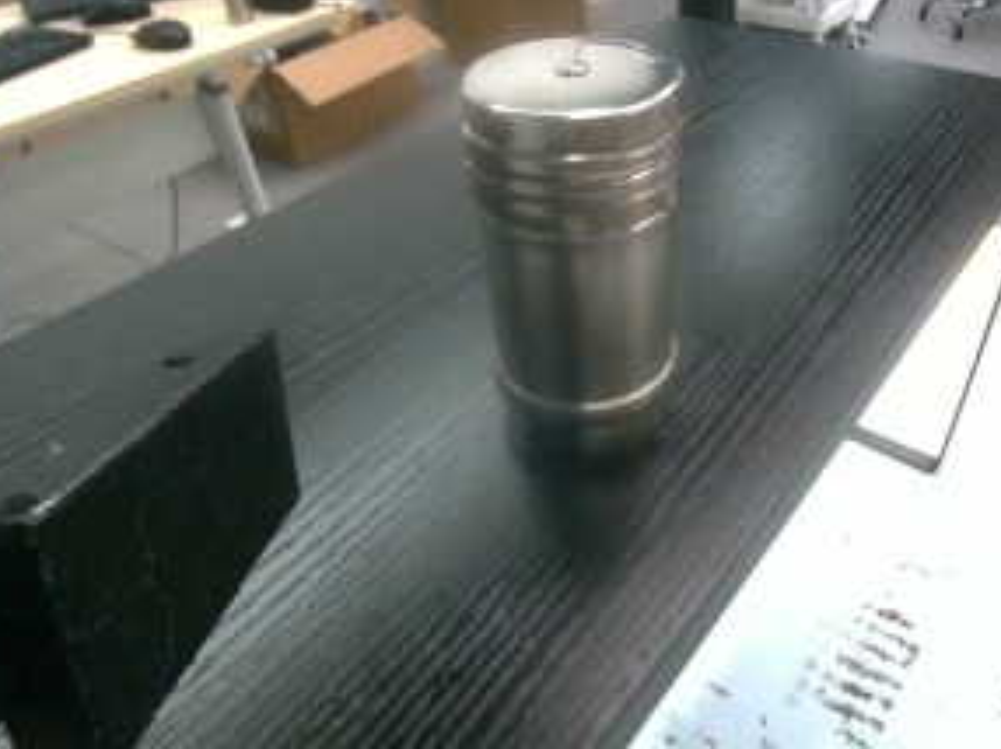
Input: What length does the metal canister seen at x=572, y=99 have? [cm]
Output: 8.2
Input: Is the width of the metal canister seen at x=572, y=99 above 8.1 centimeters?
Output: no
